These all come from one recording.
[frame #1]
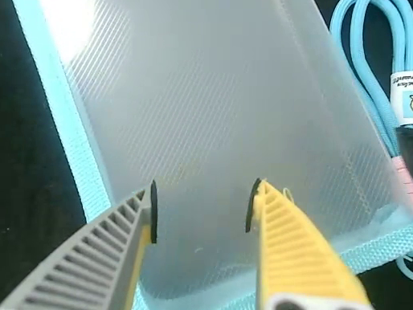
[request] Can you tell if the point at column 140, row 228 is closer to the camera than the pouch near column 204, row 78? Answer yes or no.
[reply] Yes.
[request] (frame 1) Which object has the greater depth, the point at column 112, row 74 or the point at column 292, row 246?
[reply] The point at column 112, row 74.
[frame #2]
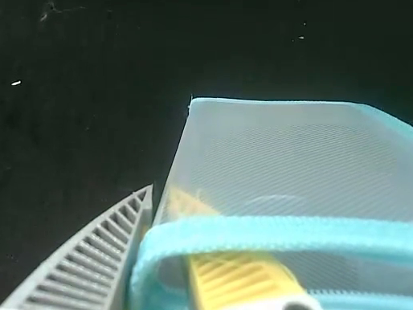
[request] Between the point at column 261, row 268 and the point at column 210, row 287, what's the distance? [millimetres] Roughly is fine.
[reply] Approx. 15 millimeters.
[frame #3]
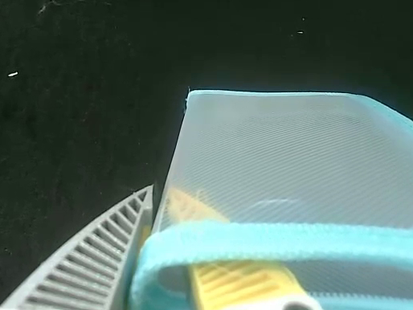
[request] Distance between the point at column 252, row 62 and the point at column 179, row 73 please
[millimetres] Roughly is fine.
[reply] Approx. 55 millimeters.
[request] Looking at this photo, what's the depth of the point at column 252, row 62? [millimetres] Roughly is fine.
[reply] Approx. 272 millimeters.
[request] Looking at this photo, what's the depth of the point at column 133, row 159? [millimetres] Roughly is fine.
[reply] Approx. 261 millimeters.
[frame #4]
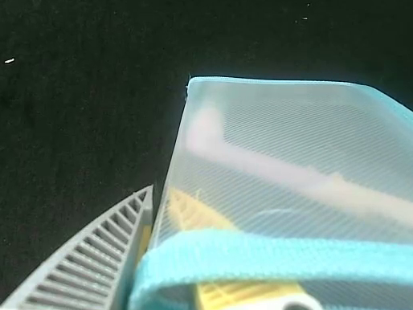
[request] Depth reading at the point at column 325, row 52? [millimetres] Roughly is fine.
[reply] Approx. 245 millimeters.
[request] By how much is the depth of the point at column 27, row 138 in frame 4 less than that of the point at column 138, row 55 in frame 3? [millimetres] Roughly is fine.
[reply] 40 millimeters.
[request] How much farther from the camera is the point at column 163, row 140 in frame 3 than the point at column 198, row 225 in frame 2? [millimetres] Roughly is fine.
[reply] 165 millimeters.
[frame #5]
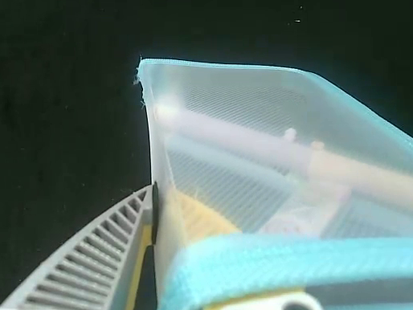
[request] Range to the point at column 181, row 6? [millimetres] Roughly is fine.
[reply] Approx. 291 millimeters.
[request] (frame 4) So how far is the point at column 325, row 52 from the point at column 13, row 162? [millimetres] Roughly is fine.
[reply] Approx. 215 millimeters.
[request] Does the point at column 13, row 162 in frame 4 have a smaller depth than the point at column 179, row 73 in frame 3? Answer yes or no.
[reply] Yes.
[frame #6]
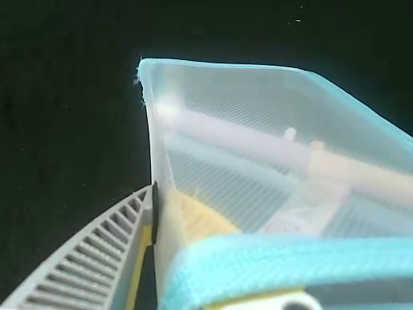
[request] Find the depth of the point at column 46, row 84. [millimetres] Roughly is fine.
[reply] Approx. 270 millimeters.
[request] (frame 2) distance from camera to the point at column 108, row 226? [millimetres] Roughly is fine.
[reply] Approx. 112 millimeters.
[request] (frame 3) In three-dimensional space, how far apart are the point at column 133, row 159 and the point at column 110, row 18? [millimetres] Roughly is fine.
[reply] Approx. 110 millimeters.
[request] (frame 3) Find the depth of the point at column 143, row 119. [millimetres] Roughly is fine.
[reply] Approx. 265 millimeters.
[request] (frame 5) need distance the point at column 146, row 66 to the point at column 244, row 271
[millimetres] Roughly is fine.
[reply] Approx. 206 millimeters.
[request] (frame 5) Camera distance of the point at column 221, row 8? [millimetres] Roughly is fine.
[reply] Approx. 293 millimeters.
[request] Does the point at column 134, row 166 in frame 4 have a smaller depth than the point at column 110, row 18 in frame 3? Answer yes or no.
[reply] Yes.
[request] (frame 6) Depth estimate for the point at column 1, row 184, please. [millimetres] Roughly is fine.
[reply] Approx. 254 millimeters.
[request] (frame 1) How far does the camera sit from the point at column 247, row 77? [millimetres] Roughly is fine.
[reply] Approx. 173 millimeters.
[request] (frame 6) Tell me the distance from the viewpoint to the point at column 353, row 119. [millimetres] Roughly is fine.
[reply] Approx. 265 millimeters.
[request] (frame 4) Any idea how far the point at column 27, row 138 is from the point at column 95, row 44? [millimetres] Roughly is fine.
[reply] Approx. 76 millimeters.
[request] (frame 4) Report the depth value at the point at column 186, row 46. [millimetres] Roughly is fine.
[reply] Approx. 243 millimeters.
